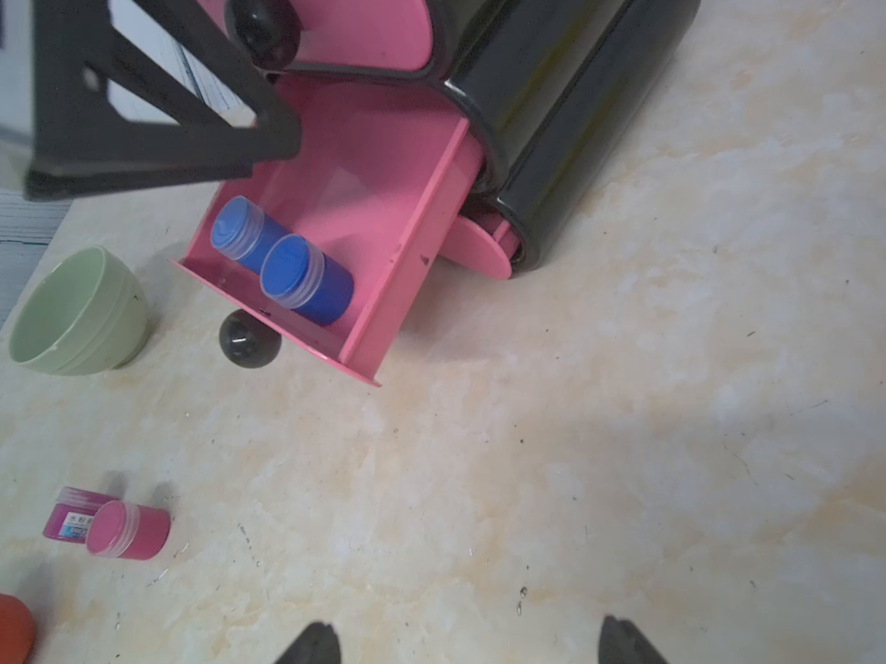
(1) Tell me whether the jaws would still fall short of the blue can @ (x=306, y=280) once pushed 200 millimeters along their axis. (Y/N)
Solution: N.
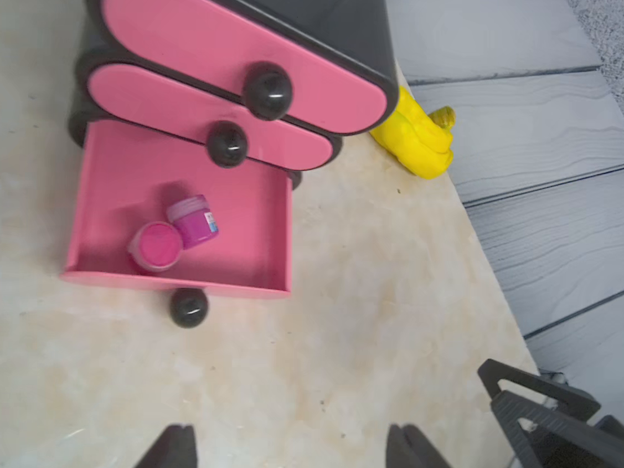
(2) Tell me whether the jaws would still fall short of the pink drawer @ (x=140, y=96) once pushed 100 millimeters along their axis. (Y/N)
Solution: Y.
